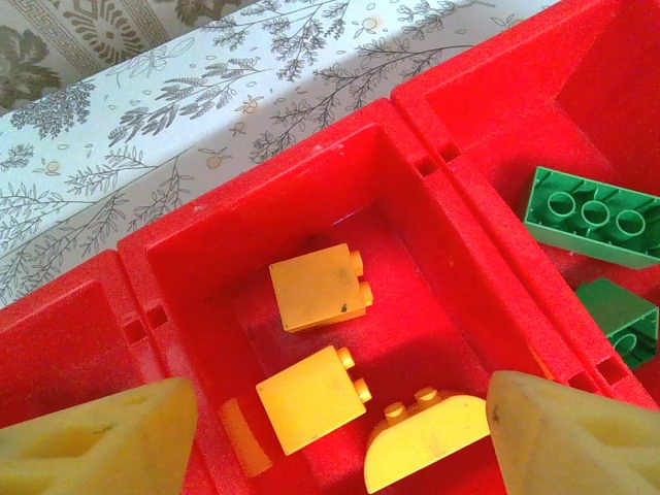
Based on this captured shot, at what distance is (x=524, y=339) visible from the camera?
5.18 inches

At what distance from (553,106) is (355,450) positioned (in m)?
0.21

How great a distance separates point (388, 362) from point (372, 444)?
0.05 metres

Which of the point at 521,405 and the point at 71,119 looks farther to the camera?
the point at 71,119

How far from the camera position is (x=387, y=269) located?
8.45 inches

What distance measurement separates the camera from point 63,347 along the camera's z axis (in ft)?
0.60

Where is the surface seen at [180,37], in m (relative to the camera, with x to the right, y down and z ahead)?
(-0.105, -0.145, 0.274)

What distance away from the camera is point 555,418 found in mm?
68

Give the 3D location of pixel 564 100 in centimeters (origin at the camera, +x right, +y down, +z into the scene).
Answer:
(12.9, -8.2, 22.2)

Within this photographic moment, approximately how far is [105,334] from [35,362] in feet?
0.10

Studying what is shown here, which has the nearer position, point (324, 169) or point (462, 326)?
point (324, 169)

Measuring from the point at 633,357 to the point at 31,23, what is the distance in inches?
14.80

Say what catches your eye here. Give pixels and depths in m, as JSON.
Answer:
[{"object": "red tray", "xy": [254, 190], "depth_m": 0.152}]

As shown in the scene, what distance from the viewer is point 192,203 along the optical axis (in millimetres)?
152

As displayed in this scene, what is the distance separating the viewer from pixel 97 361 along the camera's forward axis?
215 mm

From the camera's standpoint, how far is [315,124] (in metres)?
0.25

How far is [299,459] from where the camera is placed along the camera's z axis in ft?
0.60
